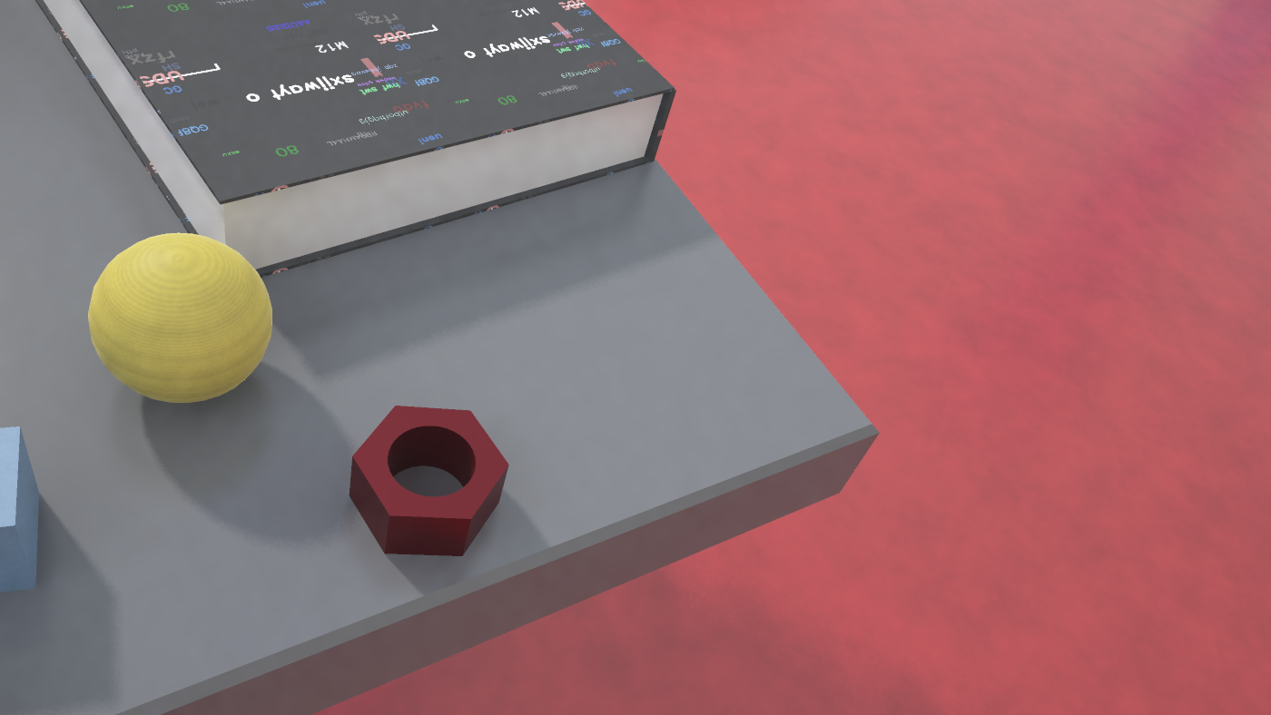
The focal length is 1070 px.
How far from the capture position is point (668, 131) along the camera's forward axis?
1.487 meters

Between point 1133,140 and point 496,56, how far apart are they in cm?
177.0

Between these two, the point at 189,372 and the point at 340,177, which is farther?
the point at 340,177

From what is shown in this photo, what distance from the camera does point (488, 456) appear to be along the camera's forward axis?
0.209 metres

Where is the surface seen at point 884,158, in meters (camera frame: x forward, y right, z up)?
(1.573, 0.366, 0.293)

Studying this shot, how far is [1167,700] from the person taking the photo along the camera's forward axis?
1052 millimetres

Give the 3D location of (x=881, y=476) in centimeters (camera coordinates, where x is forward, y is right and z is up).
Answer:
(115.6, 26.5, -12.9)

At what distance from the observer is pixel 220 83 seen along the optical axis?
0.802ft

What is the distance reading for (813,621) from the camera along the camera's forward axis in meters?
1.014

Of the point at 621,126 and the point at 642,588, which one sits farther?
the point at 642,588

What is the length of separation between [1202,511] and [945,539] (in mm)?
354

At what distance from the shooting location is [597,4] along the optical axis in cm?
166.7

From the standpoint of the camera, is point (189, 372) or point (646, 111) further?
point (646, 111)

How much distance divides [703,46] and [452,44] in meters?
1.446

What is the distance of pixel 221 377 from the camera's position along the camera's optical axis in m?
0.203

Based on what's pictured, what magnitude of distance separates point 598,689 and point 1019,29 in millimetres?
1561

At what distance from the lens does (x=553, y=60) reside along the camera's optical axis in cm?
28.3
